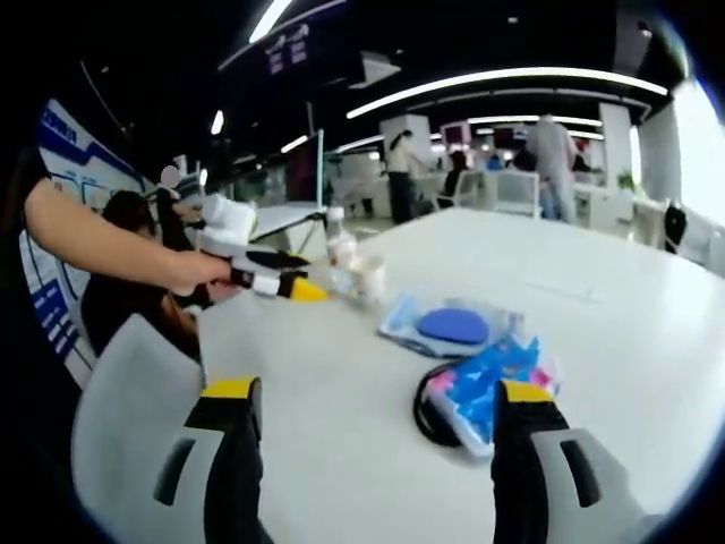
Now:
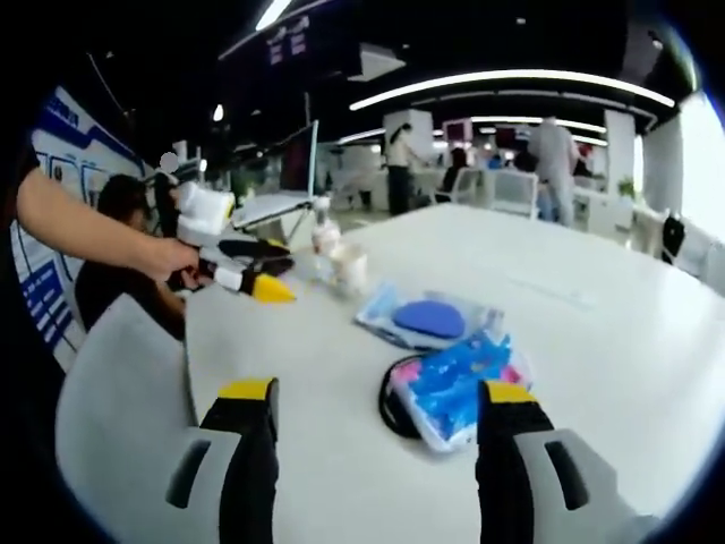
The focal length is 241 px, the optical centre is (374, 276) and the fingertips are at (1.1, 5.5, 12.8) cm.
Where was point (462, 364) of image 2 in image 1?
[494, 369]
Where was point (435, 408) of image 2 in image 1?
[472, 415]
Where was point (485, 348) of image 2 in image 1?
[514, 352]
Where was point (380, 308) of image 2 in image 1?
[402, 318]
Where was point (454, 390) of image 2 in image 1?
[488, 395]
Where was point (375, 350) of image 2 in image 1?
[402, 361]
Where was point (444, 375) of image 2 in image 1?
[478, 382]
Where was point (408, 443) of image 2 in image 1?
[445, 450]
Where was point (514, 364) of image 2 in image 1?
[542, 366]
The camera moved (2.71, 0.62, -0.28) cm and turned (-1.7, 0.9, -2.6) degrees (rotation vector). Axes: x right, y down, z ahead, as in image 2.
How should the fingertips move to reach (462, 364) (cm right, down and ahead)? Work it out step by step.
In image 1: (494, 369)
Lens distortion: too large to triangulate
Estimated depth: about 23.3 cm
Right of the camera: about 9.5 cm
Down from the camera: about 9.4 cm
From the fingertips = (right, down, depth) - fingertips = (9.5, 9.4, 23.3) - (1.1, 5.5, 12.8) = (8.4, 3.9, 10.5) cm
Between the fingers? no
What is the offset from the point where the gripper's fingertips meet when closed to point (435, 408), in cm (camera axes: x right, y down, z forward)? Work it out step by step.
In image 1: (472, 415)
Lens distortion: too large to triangulate
Estimated depth: about 18.6 cm
Right of the camera: about 5.4 cm
Down from the camera: about 11.8 cm
From the fingertips = (right, down, depth) - fingertips = (5.4, 11.8, 18.6) - (1.1, 5.5, 12.8) = (4.3, 6.3, 5.8) cm
Between the fingers? no
